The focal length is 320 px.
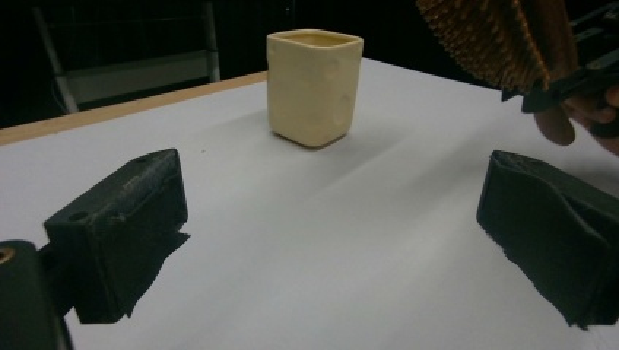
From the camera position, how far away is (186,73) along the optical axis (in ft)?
5.85

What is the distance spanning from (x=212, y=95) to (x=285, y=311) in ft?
1.26

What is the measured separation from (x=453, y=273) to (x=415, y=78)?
48.7cm

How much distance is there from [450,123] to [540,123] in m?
0.17

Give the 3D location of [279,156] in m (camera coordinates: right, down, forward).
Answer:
(-0.032, -0.020, 0.339)

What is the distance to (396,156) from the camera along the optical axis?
35.3 cm

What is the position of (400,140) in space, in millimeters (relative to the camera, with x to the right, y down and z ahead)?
(112, -42, 388)

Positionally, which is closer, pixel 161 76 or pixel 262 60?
pixel 161 76

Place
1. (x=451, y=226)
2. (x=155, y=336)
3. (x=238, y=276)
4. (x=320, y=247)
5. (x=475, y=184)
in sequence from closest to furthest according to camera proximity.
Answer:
(x=155, y=336) → (x=238, y=276) → (x=320, y=247) → (x=451, y=226) → (x=475, y=184)

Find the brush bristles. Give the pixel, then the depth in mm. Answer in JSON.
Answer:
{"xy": [498, 35], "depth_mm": 187}

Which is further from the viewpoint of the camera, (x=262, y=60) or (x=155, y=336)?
(x=262, y=60)

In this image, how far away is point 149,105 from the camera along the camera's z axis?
452mm

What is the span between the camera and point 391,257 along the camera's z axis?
0.23 metres

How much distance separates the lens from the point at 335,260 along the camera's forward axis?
22.4cm

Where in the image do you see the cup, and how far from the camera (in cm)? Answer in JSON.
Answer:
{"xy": [314, 82], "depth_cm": 30.6}

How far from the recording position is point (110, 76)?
152.1cm

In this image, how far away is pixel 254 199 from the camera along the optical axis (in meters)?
0.28

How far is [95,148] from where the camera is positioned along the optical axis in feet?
1.09

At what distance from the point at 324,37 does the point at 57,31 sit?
1.52m
